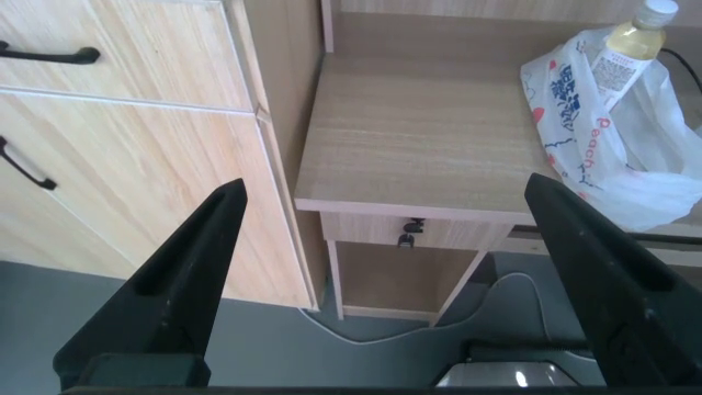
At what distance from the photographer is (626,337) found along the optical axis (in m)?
0.08

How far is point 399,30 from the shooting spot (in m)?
0.72

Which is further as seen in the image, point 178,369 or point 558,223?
point 558,223

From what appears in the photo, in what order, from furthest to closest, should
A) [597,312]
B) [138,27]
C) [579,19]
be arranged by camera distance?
[579,19]
[138,27]
[597,312]

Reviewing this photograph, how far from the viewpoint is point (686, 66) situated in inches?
25.98

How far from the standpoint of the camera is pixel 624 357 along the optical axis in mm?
83

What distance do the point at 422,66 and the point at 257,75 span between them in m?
0.36

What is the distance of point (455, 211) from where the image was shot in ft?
1.61

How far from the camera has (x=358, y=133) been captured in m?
0.56

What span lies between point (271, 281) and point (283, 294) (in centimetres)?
8.9

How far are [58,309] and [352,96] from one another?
1210 mm

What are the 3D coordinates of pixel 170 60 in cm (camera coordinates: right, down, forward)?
(-18.8, -15.3, 38.2)

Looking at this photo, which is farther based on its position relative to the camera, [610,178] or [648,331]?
[610,178]

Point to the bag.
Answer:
(615, 121)

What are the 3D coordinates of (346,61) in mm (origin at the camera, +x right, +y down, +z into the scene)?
(-4, -262, 661)

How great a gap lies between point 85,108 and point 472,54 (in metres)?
0.63

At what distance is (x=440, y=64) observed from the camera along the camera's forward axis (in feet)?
2.16

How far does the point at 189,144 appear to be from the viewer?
19.47 inches
